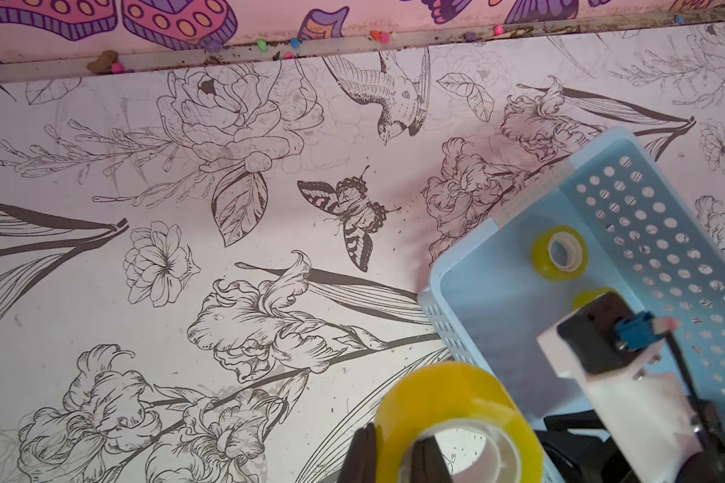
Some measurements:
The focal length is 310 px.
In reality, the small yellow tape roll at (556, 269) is 55 mm wide.
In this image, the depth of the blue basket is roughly 291 mm.
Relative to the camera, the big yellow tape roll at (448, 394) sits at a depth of 85 mm.
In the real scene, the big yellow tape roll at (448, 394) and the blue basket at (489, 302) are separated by 218 mm, point to point.
